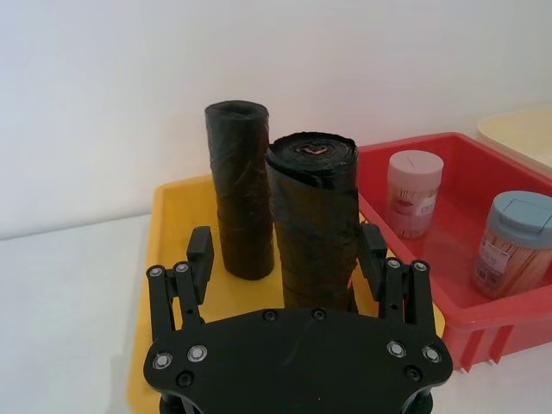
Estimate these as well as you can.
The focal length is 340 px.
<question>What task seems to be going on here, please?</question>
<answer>Picking up or placing a black roll</answer>
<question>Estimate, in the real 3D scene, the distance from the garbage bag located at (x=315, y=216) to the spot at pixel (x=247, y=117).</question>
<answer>Close to 0.117 m.</answer>
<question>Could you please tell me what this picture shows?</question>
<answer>A black two-fingered gripper is positioned around a black plastic roll, with another black roll in a yellow tray and two lidded containers in a red tray nearby.</answer>
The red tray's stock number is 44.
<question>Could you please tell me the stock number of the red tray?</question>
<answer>44</answer>
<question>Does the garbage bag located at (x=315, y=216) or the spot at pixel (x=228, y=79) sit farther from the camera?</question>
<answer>That's the spot at pixel (x=228, y=79).</answer>
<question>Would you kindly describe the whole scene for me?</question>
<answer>Two black plastic rolls stand upright at a yellow tray, and a black gripper has its fingers on either side of the nearer one. To the right, a red tray holds two clear containers, one with a pink lid and one with a blue-grey lid. The trays rest on a white surface in front of a plain white wall.</answer>
